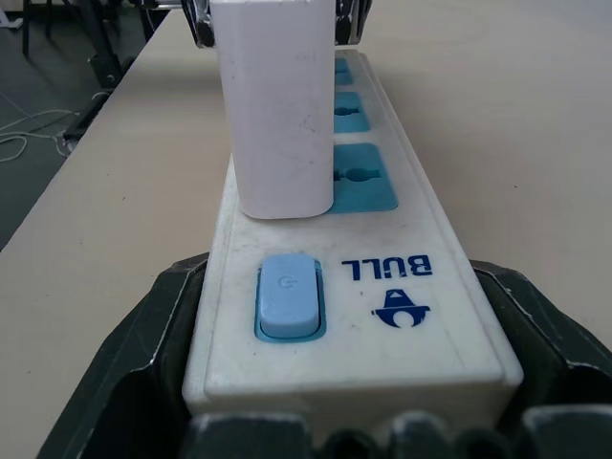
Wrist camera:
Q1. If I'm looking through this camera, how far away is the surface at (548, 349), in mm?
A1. Depth: 60 mm.

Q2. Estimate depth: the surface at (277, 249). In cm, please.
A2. That's 8.1 cm.

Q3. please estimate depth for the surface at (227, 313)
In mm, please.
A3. The camera is 69 mm from the surface at (227, 313).

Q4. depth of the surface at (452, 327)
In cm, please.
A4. Close to 6.6 cm.

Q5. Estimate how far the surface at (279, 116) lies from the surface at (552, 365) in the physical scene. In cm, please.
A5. Best guess: 6.3 cm.

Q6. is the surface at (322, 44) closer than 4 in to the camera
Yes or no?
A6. yes

